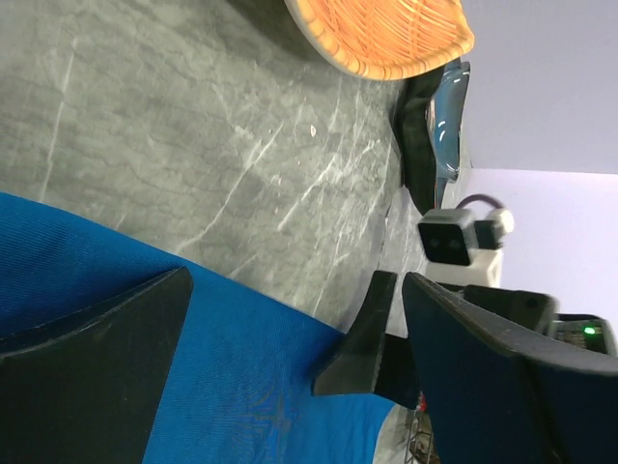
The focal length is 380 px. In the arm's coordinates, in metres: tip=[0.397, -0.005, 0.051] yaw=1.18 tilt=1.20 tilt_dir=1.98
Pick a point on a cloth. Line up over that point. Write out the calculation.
Cloth: pixel (237, 405)
Where the gripper would land: (213, 266)
Offset right in the image ≈ 0.018 m
Offset up in the image ≈ -0.079 m
Image right, in the arm's axes = (cos(yaw), sin(yaw)) = (cos(1.18), sin(1.18)) = (0.381, 0.925)
Image up, in the arm's axes = (-sin(yaw), cos(yaw)) = (-0.925, 0.381)
Move = offset right · image right + offset up · image up = 0.018 · (0.381, 0.925) + (-0.079) · (-0.925, 0.381) = (0.080, -0.013) m
Goal = tip + move = (0.397, -0.005) + (0.080, -0.013) = (0.477, -0.018) m
Length of the move = √(0.080² + (-0.013)²) = 0.081 m
Lined up before moving (within 0.02 m)? 0.081 ≥ 0.02, so no
